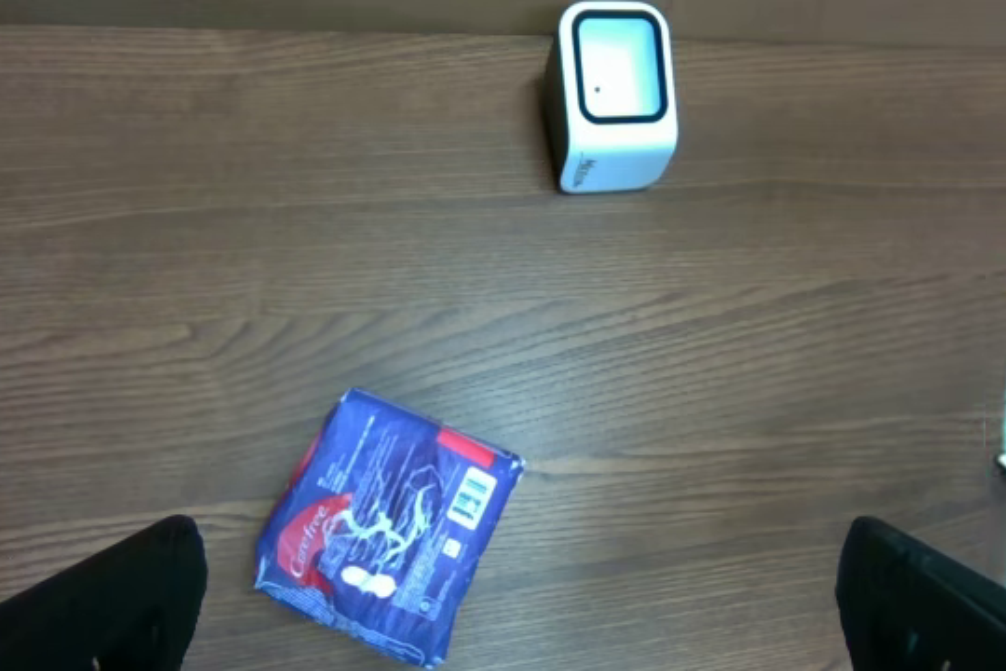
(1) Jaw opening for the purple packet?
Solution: 11.7 cm
